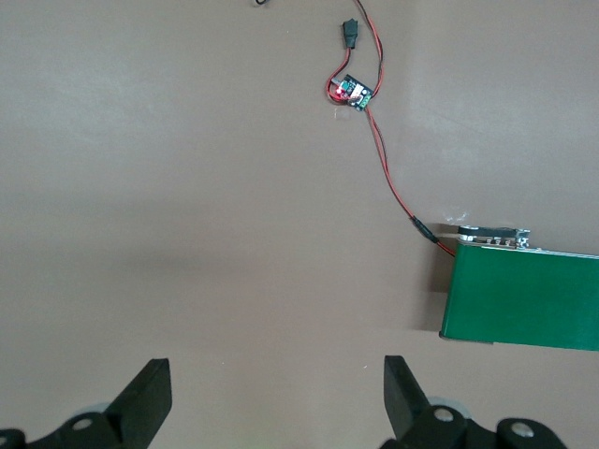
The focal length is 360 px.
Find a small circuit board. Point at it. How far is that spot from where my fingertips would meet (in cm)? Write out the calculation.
Where the fingertips would meet: at (279, 365), depth ≈ 16.4 cm
Small circuit board: at (350, 89), depth ≈ 54.5 cm
Ahead = object depth − fingertip depth = 54.5 − 16.4 = 38.1 cm
Right of the fingertips ≈ 8.3 cm
Down from the fingertips ≈ -27.2 cm
Total distance = √(ahead² + right² + down²) = √(38.1² + 8.3² + (-27.2)²) = 47.5 cm
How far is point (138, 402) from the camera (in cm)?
12.1
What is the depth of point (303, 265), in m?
0.606
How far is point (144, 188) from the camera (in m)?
0.579
